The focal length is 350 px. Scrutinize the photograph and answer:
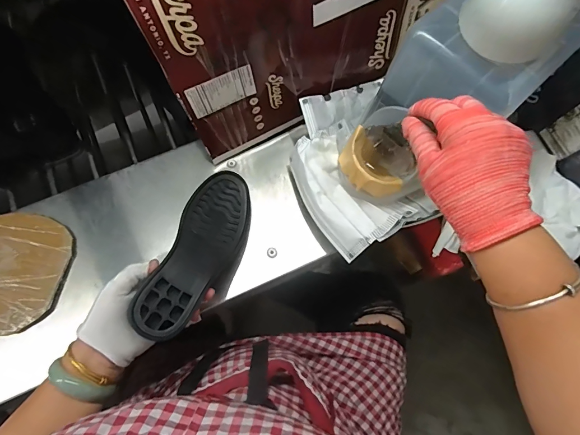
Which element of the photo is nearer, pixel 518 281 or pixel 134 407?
pixel 518 281

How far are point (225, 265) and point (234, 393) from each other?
15.1 centimetres

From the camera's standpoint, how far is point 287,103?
47.6cm

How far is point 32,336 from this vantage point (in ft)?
1.421

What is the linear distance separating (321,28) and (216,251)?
289mm

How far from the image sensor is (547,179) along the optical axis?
0.472 m

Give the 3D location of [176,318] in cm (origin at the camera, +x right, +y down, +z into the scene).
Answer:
(-12.6, 11.2, 38.0)

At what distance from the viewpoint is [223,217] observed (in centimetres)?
45.1

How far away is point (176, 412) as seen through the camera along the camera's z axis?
0.966 ft

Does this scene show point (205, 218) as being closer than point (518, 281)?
No

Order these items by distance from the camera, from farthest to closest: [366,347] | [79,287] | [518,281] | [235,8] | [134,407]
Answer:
[366,347] → [79,287] → [235,8] → [134,407] → [518,281]

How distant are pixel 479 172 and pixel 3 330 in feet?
1.828

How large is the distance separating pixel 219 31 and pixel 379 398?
1.746 feet

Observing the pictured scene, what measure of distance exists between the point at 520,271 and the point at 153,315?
34.1cm

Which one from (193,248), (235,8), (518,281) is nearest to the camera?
(518,281)

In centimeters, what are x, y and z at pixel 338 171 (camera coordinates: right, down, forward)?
(6.5, -6.2, 47.1)

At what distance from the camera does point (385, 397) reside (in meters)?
0.529

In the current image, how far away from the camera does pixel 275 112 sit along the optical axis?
1.588 ft

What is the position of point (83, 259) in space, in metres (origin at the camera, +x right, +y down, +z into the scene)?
(-0.285, 0.057, 0.471)

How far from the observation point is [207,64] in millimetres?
369

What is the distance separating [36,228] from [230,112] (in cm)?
31.1

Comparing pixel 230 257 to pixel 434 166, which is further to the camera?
pixel 230 257

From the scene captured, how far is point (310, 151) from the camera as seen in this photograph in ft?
1.492
